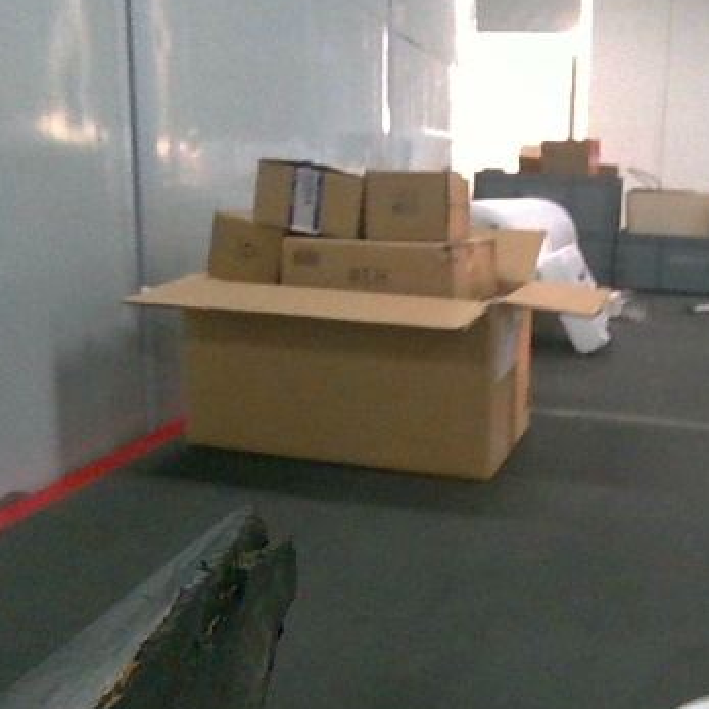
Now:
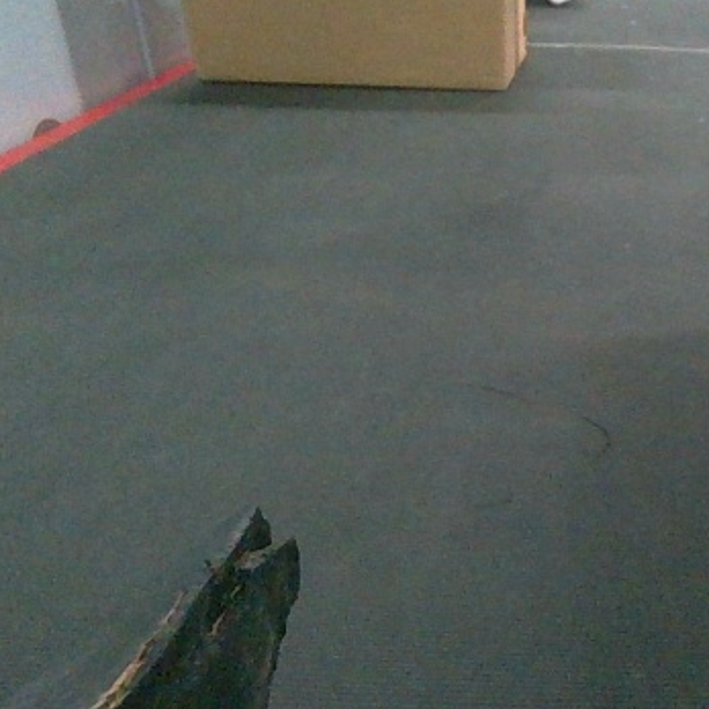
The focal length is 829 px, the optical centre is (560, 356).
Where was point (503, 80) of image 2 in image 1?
[488, 469]
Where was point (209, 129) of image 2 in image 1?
[163, 521]
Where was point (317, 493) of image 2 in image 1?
out of view
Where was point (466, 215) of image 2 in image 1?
[374, 692]
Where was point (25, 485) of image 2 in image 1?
out of view
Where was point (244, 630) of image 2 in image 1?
on the gripper
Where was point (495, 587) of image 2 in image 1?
out of view
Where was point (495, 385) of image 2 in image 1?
out of view
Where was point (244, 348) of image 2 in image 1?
out of view
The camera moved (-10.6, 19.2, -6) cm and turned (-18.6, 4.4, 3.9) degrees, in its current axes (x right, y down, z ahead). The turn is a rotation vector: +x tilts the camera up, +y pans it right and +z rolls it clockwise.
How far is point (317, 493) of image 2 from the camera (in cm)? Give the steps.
Match in image 1: out of view, so can't triangulate
Estimated depth ≈ 43.2 cm
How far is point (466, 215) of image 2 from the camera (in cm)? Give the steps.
Match in image 1: (374, 692)
Lens distortion: small
With the camera's turn undone = (374, 692) rotated by (18.6, -4.4, -3.9) degrees = (335, 423)
Parallax in y = 423 - 215 = 208 px
Pixels from centre = 423 - 356 = 67 px
Depth = (focal length · move down - pixels from centre · move ahead) / parallax = (829 · 19.2 - 67 · (-6)) / 208 = (15916.8 - (-402)) / 208 = 16318.8 / 208 = 78.5 cm
